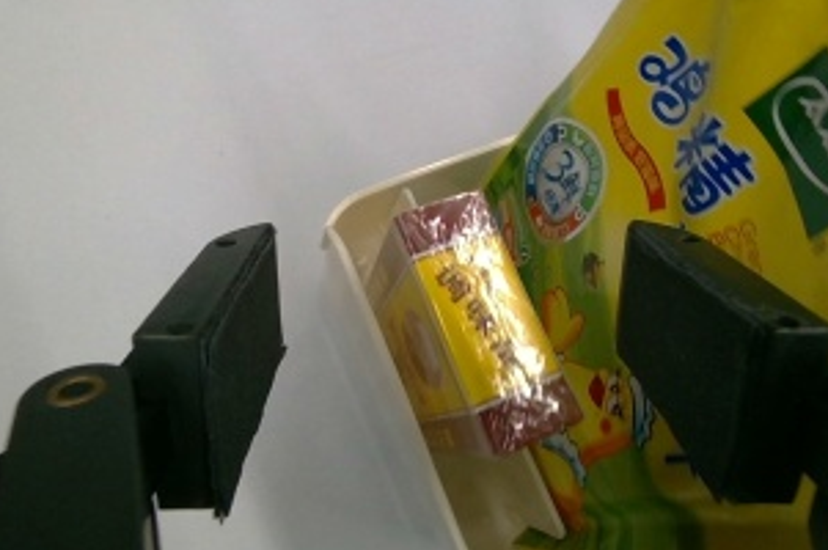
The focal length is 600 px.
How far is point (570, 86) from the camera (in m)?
0.195
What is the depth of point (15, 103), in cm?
26.3
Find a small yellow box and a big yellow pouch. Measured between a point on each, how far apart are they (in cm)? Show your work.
Small yellow box: at (474, 331), depth ≈ 13.4 cm
Big yellow pouch: at (766, 169), depth ≈ 12.6 cm
Gap in the image plane ≈ 7.0 cm
Depth gap = 13.4 - 12.6 = 0.8 cm
Total distance = √(gap in the image plane² + depth gap²) = √(7.0² + 0.8²) = 7.0 cm
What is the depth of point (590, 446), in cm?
16.3
